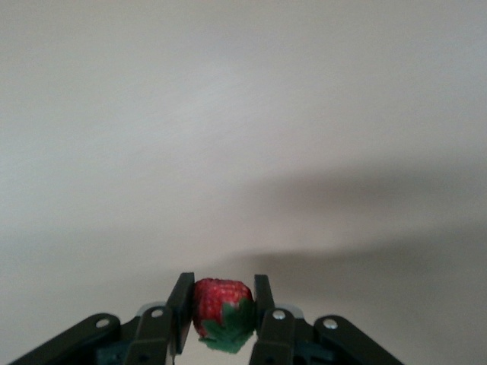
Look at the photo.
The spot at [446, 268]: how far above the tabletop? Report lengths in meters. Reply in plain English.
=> It's 0.000 m up.
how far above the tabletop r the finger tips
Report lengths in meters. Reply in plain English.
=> The tips are 0.052 m up.
